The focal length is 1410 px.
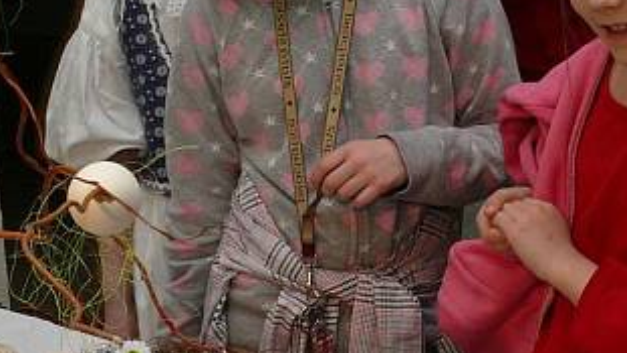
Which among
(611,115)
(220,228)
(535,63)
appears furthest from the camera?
(535,63)

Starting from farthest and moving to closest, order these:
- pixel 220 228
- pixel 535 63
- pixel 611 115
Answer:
pixel 535 63, pixel 220 228, pixel 611 115

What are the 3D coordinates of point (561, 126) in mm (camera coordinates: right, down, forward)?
(249, -50, 1451)

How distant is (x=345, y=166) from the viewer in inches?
61.5

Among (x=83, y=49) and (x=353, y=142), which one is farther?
(x=83, y=49)

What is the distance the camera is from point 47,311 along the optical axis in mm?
1997

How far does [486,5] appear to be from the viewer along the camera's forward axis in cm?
162

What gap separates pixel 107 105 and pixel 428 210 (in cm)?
49

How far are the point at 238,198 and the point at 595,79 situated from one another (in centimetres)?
46

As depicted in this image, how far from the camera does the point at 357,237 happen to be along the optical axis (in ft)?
5.37

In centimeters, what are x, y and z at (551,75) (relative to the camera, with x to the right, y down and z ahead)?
(25, -11, 152)

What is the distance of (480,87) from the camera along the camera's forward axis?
5.42 ft

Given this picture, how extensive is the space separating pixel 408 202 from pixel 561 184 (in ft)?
0.81

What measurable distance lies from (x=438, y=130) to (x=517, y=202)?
20cm

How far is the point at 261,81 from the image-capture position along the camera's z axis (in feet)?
5.38

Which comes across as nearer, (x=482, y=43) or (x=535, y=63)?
(x=482, y=43)

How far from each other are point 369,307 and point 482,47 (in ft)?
1.06

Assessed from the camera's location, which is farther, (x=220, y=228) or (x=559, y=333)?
(x=220, y=228)

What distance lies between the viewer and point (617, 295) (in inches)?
52.5

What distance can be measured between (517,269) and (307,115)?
0.30 meters

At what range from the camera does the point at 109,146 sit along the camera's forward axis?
1.90 meters

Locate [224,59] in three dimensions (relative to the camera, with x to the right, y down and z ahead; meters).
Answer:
(-0.10, -0.14, 1.66)

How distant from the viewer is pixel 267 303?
5.46ft
